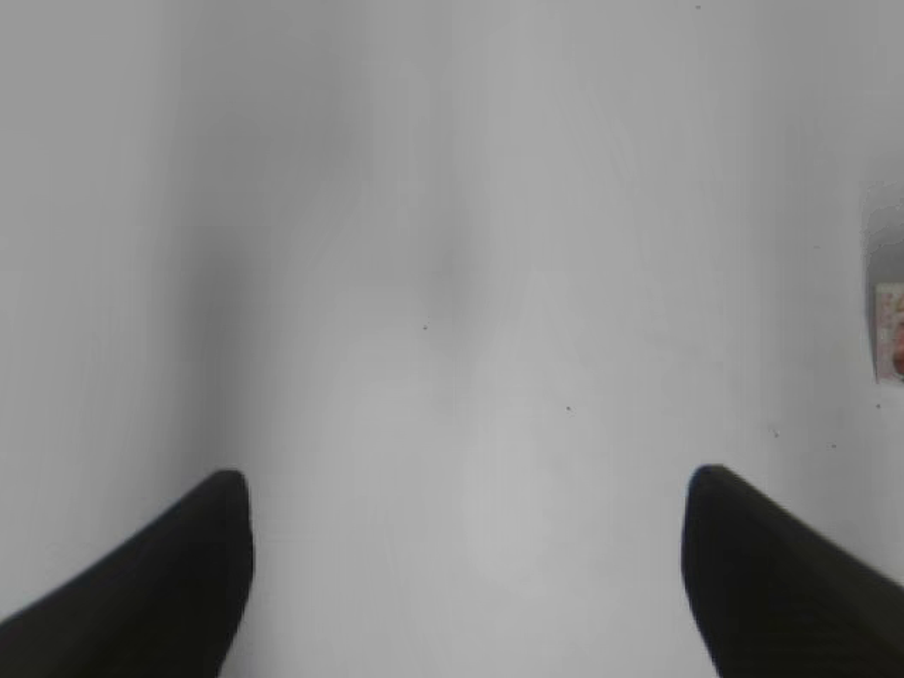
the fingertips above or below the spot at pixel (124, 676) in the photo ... above
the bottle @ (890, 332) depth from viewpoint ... 0.346 m
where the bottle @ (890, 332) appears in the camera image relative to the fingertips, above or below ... above
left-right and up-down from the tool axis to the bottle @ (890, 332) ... right by 0.212 m, down by 0.056 m
